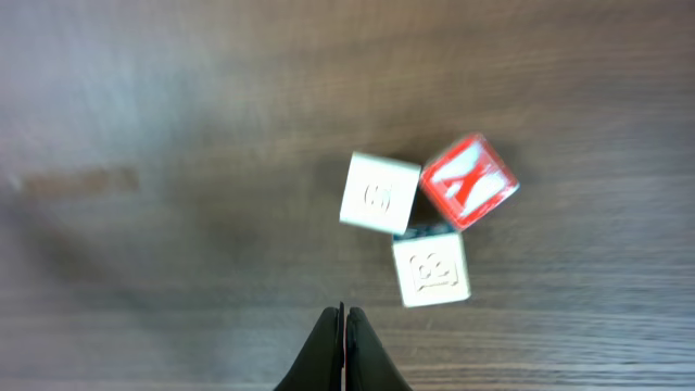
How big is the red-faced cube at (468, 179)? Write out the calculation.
Physical size ≈ 3.3 cm
Edges: (436, 205), (499, 156)
Size in the image = sqrt((499 - 436)^2 + (205 - 156)^2) = 80 px
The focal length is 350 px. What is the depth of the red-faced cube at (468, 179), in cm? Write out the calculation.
Depth = focal length * physical size / size in the image = 350 * 3.3 / 80 = 14.4 cm
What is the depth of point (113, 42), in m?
0.201
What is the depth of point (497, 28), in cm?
17.0
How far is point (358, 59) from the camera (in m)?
0.181
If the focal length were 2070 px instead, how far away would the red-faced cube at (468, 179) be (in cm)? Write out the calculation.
Depth = focal length * physical size / size in the image = 2070 * 3.3 / 80 = 85.4 cm
